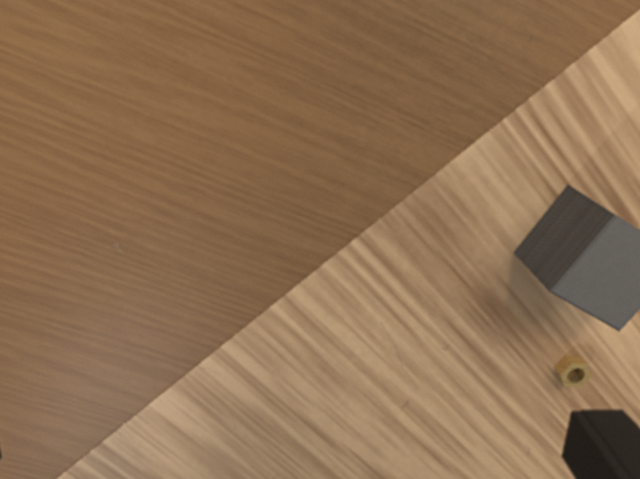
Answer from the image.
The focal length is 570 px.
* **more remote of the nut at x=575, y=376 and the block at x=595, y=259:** The nut
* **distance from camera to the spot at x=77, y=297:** 24.1 centimetres
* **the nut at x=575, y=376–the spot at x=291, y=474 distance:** 14.6 centimetres
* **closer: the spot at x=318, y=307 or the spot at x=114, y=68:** The spot at x=114, y=68
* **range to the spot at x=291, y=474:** 29.0 centimetres
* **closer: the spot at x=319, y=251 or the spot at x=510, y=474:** The spot at x=319, y=251
